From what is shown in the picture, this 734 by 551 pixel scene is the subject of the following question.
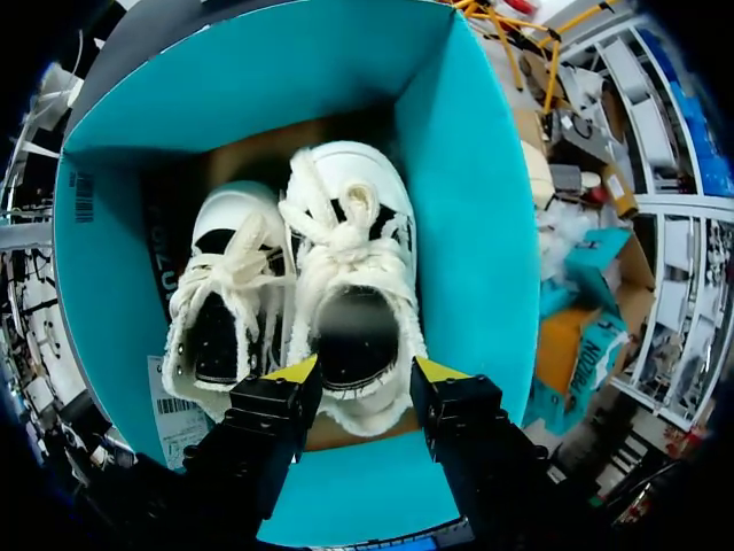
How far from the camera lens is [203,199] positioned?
0.21 meters

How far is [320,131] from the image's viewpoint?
8.24 inches

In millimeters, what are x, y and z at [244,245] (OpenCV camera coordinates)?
(-89, -20, 159)

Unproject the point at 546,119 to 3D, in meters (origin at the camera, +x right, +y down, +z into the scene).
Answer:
(1.014, -0.874, 0.890)

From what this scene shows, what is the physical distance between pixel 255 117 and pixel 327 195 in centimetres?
12.4

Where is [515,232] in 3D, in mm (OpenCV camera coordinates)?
(69, -19, 98)

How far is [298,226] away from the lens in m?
0.14

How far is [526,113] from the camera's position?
0.96 m

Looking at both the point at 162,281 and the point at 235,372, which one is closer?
the point at 235,372

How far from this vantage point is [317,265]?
13.6cm

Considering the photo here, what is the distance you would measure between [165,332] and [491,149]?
0.992ft

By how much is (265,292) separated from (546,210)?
123.0cm

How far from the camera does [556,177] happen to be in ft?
3.10

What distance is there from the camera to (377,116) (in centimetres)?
21.2

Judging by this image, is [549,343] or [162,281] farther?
[549,343]

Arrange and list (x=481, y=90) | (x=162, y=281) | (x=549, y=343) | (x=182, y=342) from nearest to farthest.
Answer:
(x=481, y=90)
(x=182, y=342)
(x=162, y=281)
(x=549, y=343)

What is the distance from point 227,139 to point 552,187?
1186 mm

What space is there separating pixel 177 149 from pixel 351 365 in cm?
25.8

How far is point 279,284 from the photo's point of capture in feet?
0.59

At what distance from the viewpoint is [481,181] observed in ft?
0.37

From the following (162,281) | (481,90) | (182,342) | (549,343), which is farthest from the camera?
(549,343)

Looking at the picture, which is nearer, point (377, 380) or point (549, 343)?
point (377, 380)

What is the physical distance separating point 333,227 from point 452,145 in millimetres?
90
